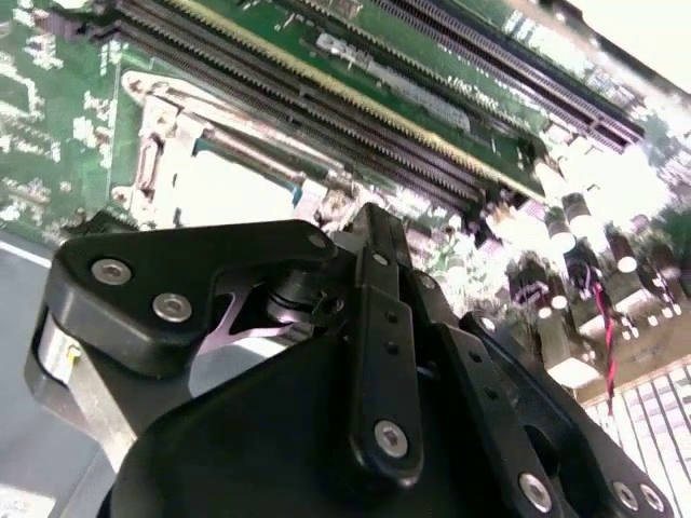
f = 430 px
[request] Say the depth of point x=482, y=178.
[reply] It's about 15.0 centimeters away.
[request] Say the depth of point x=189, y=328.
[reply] It's about 7.2 centimeters away.
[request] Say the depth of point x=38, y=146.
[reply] It's about 17.7 centimeters away.
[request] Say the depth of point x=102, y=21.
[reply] It's about 12.6 centimeters away.
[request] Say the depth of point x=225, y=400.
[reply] It's about 6.7 centimeters away.
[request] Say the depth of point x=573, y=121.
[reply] It's about 12.5 centimeters away.
